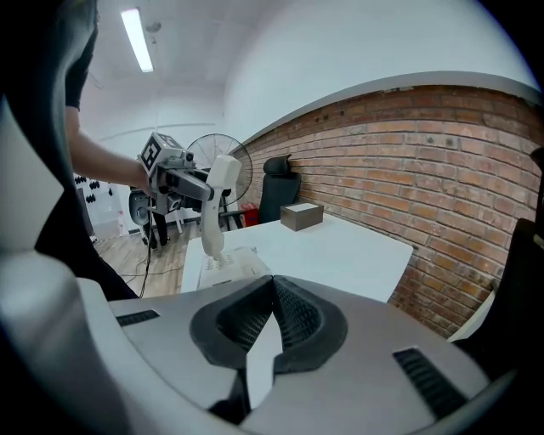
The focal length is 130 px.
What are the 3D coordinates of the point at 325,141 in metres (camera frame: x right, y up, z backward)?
(0.347, 0.472, -0.743)

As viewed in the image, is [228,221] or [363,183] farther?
[228,221]

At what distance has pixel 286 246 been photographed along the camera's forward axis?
490 mm

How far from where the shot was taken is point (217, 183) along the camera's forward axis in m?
0.208

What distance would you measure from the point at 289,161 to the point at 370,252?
3.145 feet

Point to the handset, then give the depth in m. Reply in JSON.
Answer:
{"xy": [215, 211], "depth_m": 0.238}

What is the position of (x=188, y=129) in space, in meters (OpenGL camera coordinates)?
(-1.786, 1.780, -2.149)

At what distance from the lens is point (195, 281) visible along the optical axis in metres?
0.317

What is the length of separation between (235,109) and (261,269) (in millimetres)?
2423

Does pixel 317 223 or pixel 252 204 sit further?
pixel 252 204

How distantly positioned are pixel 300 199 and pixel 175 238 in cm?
229.7

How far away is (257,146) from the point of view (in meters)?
1.561

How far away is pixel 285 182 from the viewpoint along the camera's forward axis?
102.0 cm

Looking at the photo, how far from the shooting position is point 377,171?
1.695ft

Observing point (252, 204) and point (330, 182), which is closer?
point (330, 182)

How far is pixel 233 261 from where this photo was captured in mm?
329

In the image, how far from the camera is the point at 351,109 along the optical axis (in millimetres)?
532

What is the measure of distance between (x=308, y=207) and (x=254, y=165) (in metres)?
1.361
